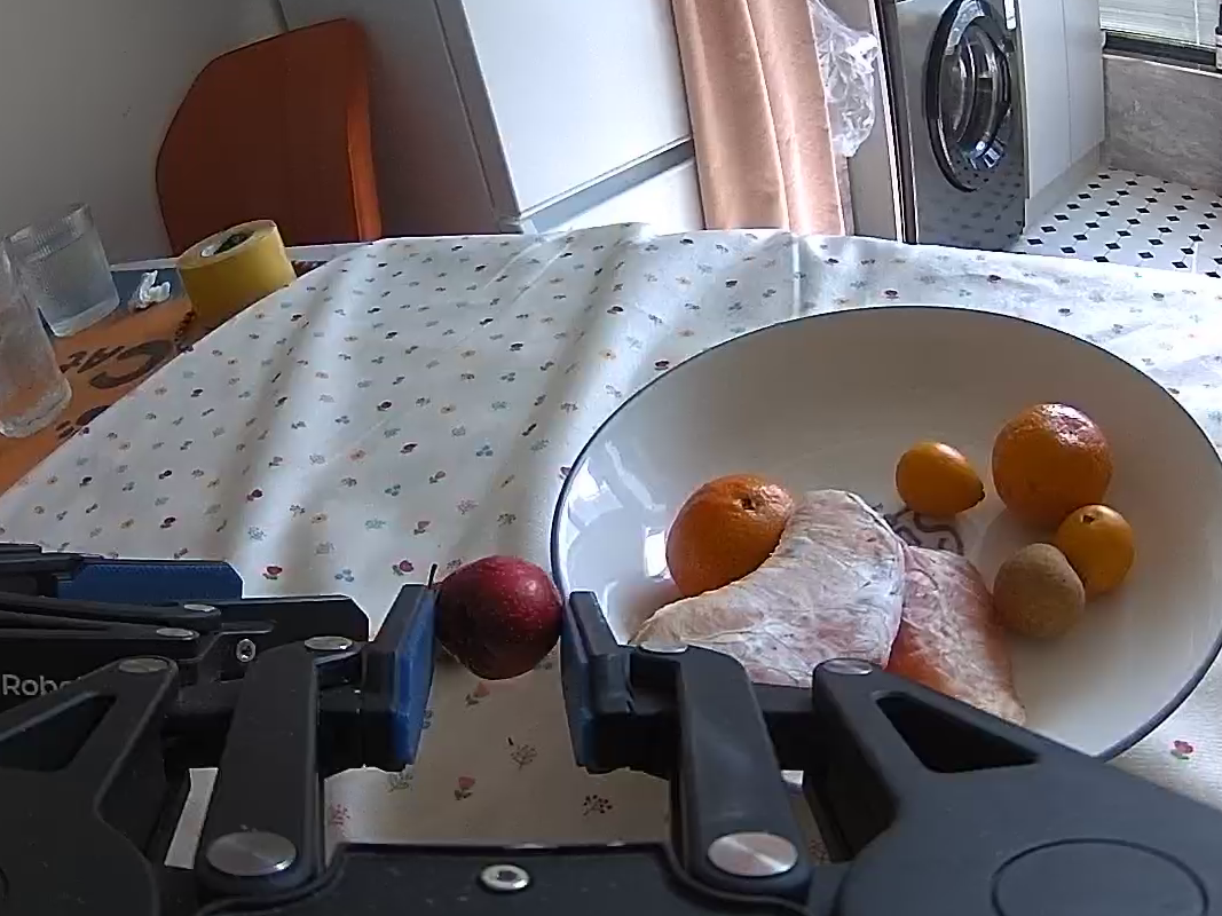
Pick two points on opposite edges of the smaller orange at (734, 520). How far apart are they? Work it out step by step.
Actual size ≈ 4.0 cm
Edge pixels: (674, 581), (773, 482)
Size in pixels = √((773 - 674)² + (581 - 482)²) = 140 px
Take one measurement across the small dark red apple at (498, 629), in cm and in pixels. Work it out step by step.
Actual size ≈ 2.0 cm
Edge pixels: (498, 557), (498, 679)
Size in pixels = 679 - 557 = 122 px
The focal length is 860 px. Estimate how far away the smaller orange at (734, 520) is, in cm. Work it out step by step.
Distance = focal length · actual size / size in pixels = 860 · 4.0 / 140 = 24.6 cm
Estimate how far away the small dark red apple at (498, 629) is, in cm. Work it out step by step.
Distance = focal length · actual size / size in pixels = 860 · 2.0 / 122 = 14.1 cm
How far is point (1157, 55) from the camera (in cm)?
183.3
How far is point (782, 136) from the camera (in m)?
1.202
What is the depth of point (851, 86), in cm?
128.9
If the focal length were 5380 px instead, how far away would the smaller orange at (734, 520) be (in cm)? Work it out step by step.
Distance = focal length · actual size / size in pixels = 5380 · 4.0 / 140 = 153.7 cm
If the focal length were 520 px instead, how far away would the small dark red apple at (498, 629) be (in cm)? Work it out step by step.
Distance = focal length · actual size / size in pixels = 520 · 2.0 / 122 = 8.5 cm
